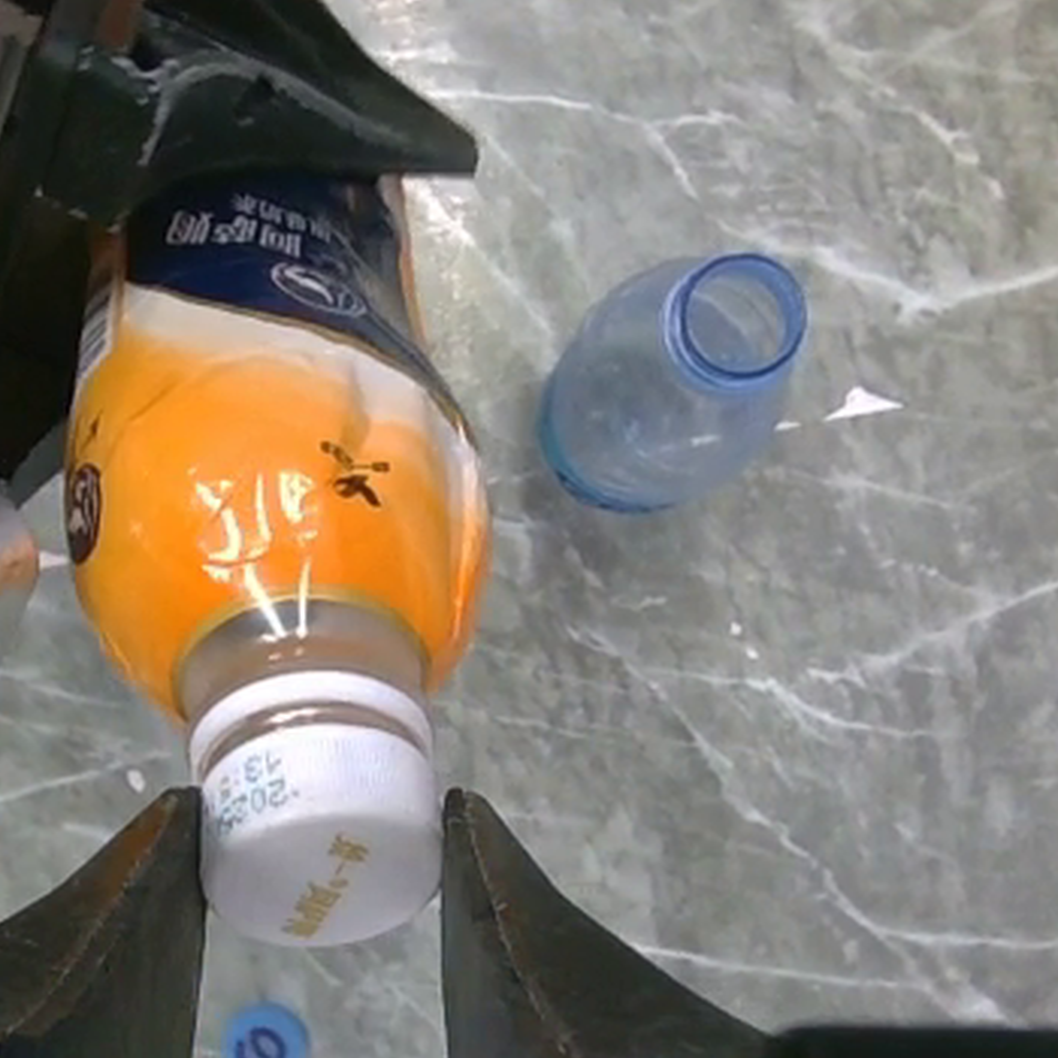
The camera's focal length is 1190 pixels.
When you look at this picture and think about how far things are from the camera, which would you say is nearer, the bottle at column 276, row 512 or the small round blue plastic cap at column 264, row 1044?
the bottle

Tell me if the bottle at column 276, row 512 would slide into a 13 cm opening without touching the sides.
yep

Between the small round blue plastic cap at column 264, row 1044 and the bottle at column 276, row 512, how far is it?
342 mm

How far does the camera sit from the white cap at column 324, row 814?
136 mm

